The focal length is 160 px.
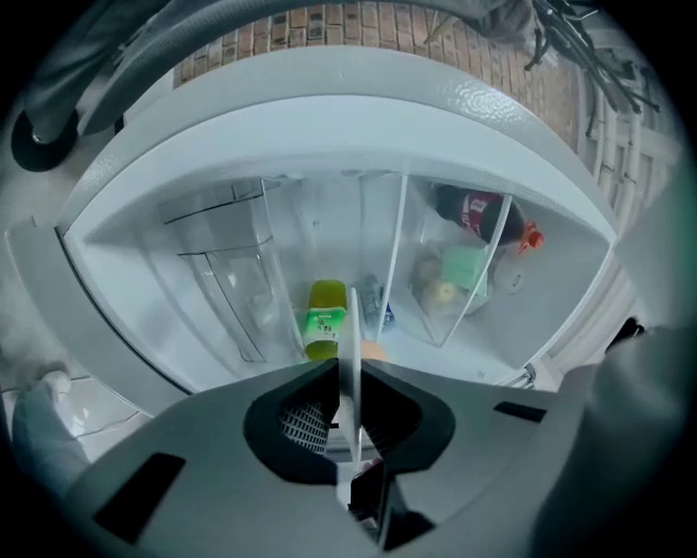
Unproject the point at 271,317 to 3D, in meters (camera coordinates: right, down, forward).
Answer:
(-0.128, 0.067, 0.266)

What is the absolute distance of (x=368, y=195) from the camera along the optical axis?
0.428 m

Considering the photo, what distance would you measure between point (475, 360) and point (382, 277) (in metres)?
0.397

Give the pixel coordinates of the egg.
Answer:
[374,350]

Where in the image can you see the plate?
(352,348)

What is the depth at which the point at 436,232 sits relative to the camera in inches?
19.63

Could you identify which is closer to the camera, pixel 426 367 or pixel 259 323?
pixel 259 323

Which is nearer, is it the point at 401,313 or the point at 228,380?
the point at 228,380

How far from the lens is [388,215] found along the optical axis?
0.465 meters

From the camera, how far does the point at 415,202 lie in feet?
1.455

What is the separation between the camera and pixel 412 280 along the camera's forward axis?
0.582 metres

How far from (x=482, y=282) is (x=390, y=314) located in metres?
0.236

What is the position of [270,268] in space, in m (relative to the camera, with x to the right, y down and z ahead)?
(-0.105, -0.014, 0.217)

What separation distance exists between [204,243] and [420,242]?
56.2cm

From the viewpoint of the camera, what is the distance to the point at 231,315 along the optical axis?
0.791 ft

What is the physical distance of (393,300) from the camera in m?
0.558

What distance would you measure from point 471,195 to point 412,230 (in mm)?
228

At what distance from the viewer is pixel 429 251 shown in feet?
1.727

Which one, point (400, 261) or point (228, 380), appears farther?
point (400, 261)
